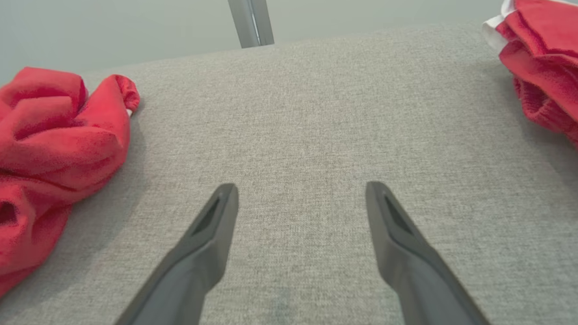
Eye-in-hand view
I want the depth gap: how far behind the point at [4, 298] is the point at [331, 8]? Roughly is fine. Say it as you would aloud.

forty-three centimetres

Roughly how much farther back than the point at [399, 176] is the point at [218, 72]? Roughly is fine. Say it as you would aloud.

thirteen centimetres

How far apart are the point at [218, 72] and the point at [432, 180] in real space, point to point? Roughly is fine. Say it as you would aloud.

twenty-two centimetres

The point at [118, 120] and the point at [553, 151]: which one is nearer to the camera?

the point at [553, 151]

